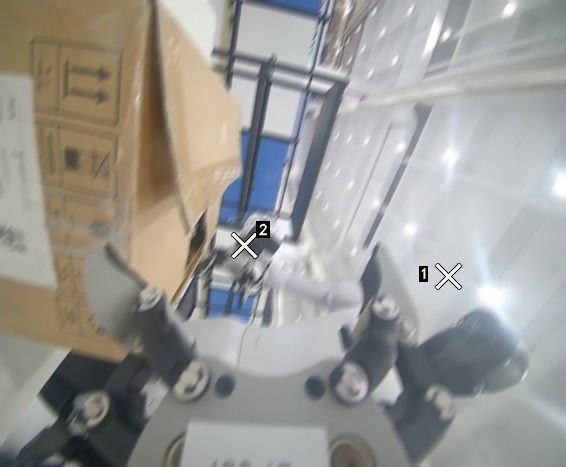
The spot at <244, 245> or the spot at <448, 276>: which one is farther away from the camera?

the spot at <448, 276>

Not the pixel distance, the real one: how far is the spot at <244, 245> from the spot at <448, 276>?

about 585.7 cm

